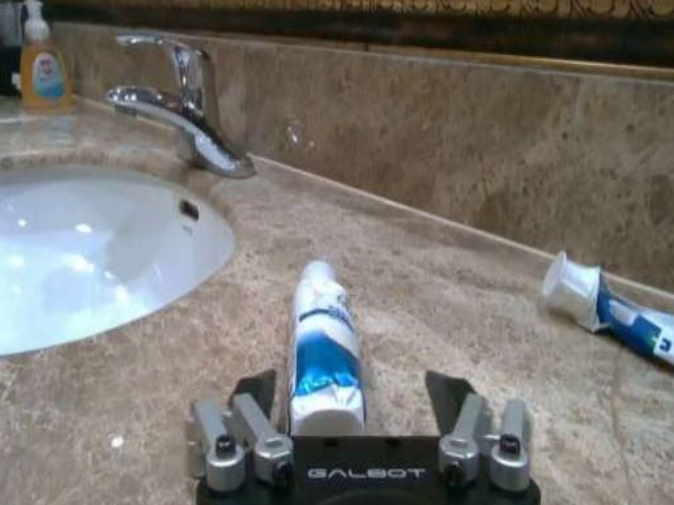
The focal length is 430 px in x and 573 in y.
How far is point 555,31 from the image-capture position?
1.126 feet

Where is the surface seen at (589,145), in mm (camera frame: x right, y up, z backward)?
(209, 66, -353)

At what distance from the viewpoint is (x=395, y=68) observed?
44.5cm

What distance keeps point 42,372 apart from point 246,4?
41.7 centimetres

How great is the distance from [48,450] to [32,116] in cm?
76.5

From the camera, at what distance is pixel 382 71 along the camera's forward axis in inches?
17.87

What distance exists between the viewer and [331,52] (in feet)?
1.607

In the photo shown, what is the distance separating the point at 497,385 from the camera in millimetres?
247

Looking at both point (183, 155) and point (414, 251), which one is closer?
point (414, 251)

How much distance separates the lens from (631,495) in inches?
7.56

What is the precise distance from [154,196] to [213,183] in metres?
0.096

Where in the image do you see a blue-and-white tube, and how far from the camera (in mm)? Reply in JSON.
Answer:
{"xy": [323, 343], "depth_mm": 199}

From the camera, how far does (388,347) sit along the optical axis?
0.273 metres

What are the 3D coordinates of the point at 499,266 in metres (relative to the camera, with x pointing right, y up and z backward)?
(0.139, -0.009, -0.366)

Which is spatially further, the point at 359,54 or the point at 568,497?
the point at 359,54

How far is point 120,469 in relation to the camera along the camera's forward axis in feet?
0.628

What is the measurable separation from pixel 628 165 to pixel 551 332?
0.135 metres

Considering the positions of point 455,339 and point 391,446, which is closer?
point 391,446
